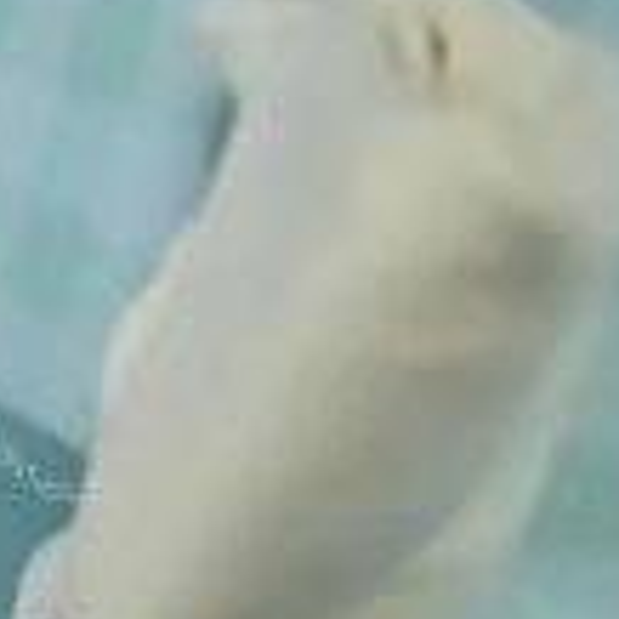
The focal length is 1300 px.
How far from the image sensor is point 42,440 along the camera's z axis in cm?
50.1

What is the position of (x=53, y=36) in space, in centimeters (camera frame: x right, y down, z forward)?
(-10.0, -10.7, 50.9)

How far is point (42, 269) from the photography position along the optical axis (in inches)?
19.94

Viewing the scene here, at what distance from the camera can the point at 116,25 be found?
0.490 metres

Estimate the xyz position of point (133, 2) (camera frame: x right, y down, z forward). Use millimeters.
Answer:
(-65, -114, 486)

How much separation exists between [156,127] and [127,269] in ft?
0.172

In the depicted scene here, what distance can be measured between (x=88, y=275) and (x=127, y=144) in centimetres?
5.1

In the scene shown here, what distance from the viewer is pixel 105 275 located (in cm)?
48.6

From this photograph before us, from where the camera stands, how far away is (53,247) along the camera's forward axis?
0.503 m

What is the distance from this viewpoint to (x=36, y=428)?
503mm

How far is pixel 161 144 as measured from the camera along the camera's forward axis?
47.4 cm

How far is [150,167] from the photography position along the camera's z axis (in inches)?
18.74

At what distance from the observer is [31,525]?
0.501m

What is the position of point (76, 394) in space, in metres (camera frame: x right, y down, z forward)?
(-0.088, 0.032, 0.491)
